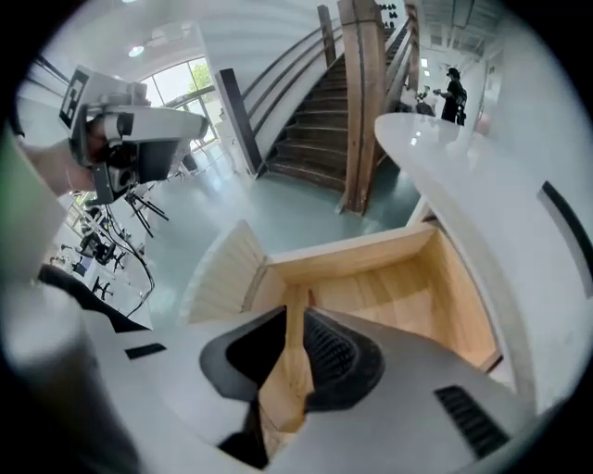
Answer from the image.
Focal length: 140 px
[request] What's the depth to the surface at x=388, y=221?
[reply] About 97.2 centimeters.
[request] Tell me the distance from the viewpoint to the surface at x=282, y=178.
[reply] Approximately 158.2 centimeters.
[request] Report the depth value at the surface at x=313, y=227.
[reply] The surface at x=313, y=227 sits about 106.8 centimeters away.
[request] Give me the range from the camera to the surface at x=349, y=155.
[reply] That's 75.7 centimeters.
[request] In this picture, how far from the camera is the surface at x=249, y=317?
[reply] Close to 8.4 centimeters.
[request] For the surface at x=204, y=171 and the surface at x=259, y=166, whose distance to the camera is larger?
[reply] The surface at x=204, y=171 is further away.
